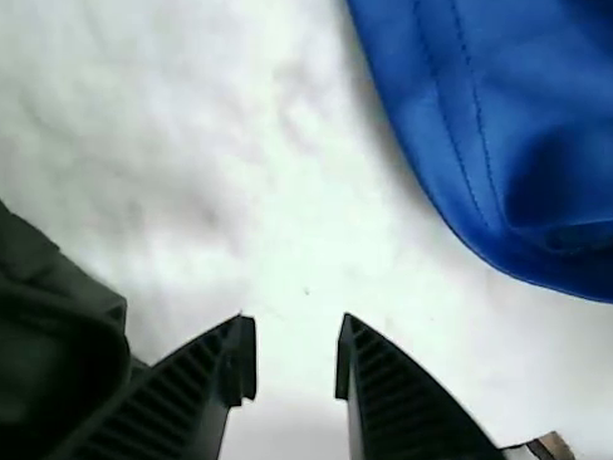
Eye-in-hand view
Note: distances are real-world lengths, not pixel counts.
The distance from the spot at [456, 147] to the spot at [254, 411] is 0.114m.
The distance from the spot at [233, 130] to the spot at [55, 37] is 0.038m.
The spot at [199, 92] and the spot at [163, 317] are 0.067m apart.
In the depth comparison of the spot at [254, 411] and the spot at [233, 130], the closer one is the spot at [233, 130].
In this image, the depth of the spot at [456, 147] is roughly 0.133m.
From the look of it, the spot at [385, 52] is 0.117m from the camera.
